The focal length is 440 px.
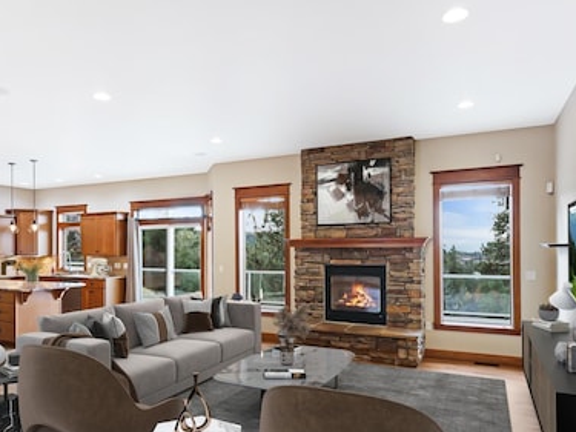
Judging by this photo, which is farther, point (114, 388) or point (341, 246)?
point (341, 246)

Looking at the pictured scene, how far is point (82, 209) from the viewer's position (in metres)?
9.34

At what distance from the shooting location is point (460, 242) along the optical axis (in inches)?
227

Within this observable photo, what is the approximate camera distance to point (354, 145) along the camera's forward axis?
617 cm

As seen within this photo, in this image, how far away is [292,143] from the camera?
6.11m

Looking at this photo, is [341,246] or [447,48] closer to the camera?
[447,48]

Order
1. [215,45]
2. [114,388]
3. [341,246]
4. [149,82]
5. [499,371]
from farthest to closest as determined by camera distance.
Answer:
1. [341,246]
2. [499,371]
3. [149,82]
4. [215,45]
5. [114,388]

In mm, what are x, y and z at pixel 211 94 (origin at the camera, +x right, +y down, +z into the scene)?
(-722, -1113, 4153)

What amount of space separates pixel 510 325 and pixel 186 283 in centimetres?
553

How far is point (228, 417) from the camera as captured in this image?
3.64 m

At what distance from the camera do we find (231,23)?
289cm

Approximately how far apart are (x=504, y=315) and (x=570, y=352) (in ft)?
9.41

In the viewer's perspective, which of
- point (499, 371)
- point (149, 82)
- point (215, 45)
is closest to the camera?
point (215, 45)

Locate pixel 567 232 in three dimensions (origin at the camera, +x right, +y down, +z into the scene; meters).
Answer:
(2.63, 0.18, 4.29)

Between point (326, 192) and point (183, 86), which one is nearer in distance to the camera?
point (183, 86)

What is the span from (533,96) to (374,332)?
3080 mm

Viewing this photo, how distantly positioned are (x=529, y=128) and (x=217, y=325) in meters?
4.40

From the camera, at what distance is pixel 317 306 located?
622cm

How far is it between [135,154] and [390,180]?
3.70 m

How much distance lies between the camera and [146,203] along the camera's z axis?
861 centimetres

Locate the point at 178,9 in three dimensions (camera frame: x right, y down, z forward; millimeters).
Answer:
(-663, -1228, 2719)

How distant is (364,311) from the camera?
5951 millimetres

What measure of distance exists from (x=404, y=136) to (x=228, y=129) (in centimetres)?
226
